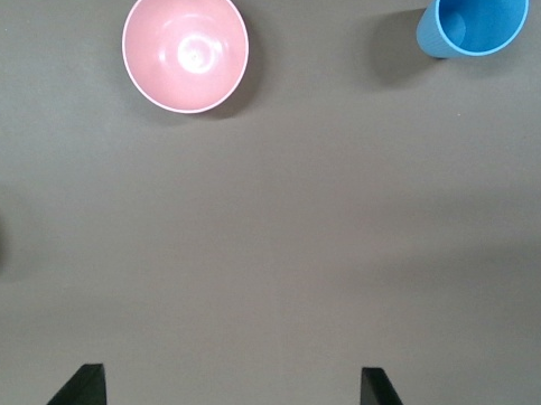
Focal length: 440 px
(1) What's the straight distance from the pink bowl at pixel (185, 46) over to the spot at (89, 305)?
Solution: approximately 35.9 cm
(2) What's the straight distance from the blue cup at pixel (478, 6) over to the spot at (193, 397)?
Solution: approximately 59.4 cm
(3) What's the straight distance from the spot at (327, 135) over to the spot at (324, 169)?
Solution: approximately 4.1 cm
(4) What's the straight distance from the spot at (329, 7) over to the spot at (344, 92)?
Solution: approximately 9.6 cm
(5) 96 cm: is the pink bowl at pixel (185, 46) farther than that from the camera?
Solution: no
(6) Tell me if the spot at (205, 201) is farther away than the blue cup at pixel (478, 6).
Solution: yes
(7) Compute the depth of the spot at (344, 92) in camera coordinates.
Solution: approximately 51.7 cm
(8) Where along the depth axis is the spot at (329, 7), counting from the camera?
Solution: approximately 50.3 cm
